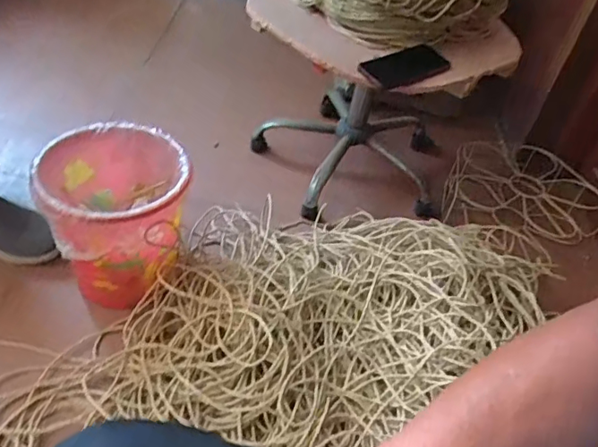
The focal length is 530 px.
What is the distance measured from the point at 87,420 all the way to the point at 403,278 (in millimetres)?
565

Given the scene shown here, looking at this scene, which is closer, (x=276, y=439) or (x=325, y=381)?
(x=276, y=439)

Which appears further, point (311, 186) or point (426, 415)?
point (311, 186)

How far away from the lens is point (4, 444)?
2.505ft

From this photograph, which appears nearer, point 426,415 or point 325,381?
point 426,415

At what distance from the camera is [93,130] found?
908 millimetres

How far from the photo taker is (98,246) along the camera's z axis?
82.5cm

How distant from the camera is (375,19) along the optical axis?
890 mm

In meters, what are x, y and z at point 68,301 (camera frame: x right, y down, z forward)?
(-0.423, 0.144, 0.964)

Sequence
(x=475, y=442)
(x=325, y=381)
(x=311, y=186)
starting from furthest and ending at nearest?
(x=311, y=186) → (x=325, y=381) → (x=475, y=442)

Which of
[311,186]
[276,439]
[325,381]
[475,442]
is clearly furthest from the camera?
[311,186]

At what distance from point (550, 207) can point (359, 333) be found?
591 mm

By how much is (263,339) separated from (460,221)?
688 mm

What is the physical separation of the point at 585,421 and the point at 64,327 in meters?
0.85

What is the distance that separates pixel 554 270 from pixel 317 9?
0.66 m

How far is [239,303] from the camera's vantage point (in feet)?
2.77

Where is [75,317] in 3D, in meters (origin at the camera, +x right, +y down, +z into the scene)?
(-0.403, 0.170, 0.949)

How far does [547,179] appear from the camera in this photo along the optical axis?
123.2 centimetres

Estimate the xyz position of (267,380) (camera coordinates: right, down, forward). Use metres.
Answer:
(-0.048, 0.239, 0.799)

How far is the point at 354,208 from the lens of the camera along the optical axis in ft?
4.25

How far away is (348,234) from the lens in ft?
3.45

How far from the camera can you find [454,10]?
892 millimetres

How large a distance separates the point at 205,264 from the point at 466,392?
66.5 centimetres
